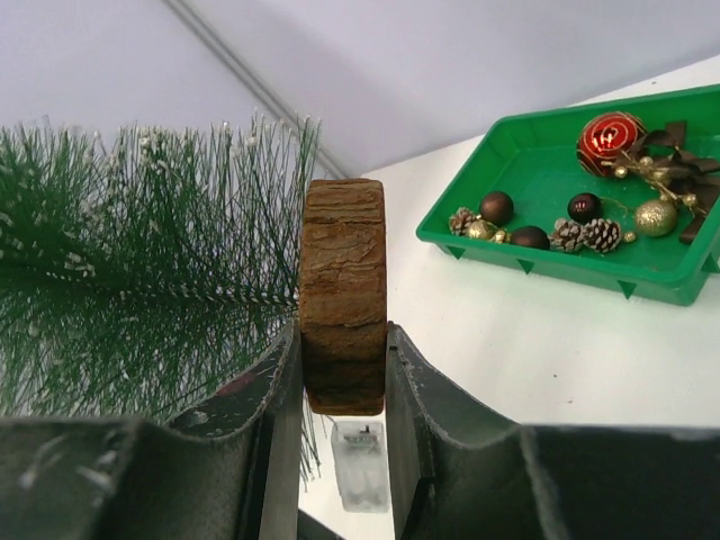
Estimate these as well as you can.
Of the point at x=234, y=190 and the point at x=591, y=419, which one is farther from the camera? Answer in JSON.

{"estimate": "point at x=591, y=419"}

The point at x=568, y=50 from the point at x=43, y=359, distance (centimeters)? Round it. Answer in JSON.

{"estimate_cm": 74}

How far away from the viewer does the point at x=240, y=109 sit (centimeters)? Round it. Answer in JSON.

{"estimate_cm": 99}

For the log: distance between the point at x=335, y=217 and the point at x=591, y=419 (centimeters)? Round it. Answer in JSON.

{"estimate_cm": 37}

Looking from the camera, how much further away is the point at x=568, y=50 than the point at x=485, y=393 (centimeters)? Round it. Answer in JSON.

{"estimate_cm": 16}

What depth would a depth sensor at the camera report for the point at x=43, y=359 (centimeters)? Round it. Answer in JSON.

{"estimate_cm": 17}

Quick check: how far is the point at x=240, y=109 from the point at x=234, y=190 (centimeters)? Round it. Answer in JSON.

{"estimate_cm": 92}

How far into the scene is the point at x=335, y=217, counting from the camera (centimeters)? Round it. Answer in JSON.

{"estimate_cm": 13}

